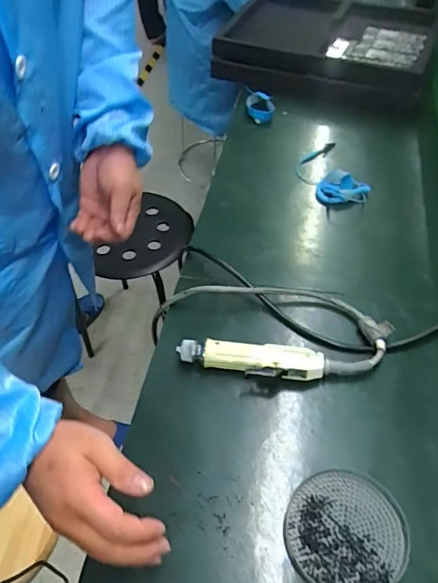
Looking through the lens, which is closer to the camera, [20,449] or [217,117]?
[20,449]

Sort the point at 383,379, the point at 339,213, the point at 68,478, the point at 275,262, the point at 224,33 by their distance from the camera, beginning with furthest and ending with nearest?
the point at 224,33 → the point at 339,213 → the point at 275,262 → the point at 383,379 → the point at 68,478

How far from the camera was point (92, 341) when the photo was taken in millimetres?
1475

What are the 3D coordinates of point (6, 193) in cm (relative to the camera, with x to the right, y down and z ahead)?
(-25.7, -11.8, 55.0)

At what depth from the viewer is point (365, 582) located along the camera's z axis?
408 mm

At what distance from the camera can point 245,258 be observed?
2.234 ft

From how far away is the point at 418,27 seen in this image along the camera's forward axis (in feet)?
3.252

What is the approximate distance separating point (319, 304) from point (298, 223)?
0.170 meters

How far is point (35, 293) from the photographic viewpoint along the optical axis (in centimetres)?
70.8

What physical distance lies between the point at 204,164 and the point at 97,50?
57.56 inches

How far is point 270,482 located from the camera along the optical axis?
0.471 metres

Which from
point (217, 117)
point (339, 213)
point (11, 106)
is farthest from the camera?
point (217, 117)

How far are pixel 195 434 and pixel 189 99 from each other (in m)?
1.399

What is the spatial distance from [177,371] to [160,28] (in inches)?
99.20

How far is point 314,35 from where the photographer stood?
105.2cm

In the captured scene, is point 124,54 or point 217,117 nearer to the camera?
point 124,54

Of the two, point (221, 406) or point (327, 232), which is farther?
point (327, 232)

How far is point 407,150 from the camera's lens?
800 millimetres

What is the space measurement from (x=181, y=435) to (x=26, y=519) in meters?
0.448

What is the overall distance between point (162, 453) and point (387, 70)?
79.4 cm

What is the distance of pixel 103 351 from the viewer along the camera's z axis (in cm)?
143.5

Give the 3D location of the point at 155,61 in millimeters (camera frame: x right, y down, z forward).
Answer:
(-353, -1262, 2542)

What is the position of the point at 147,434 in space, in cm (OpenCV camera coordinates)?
(-8.3, 16.5, 51.3)
